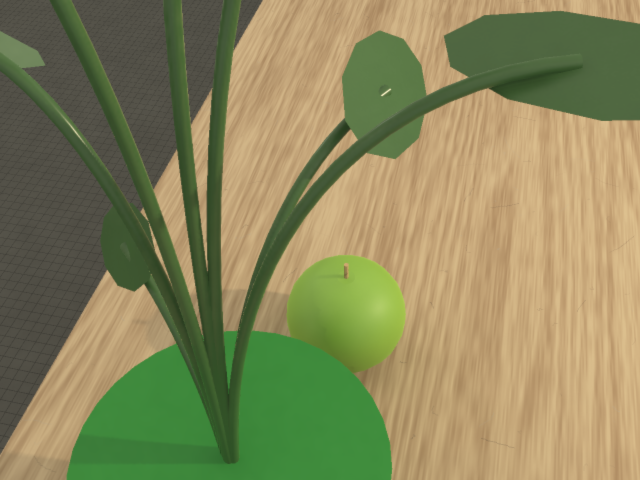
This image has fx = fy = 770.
The distance from the camera to the point at (311,326) is 16.3 inches.
Depth-wise, of the point at (60,409) and the point at (590,94), the nearer is the point at (590,94).
In this image, the depth of the point at (476,409) is roughly 17.0 inches.
Seen from the camera, the point at (340,26) lies at a depth of 28.5 inches.
The point at (210,466) has a depth from the camera of 11.4 inches.
The distance from the camera to the point at (278,411) is 12.0 inches.
The segment joining the point at (590,94) and the point at (60,409) has a length of 14.2 inches.
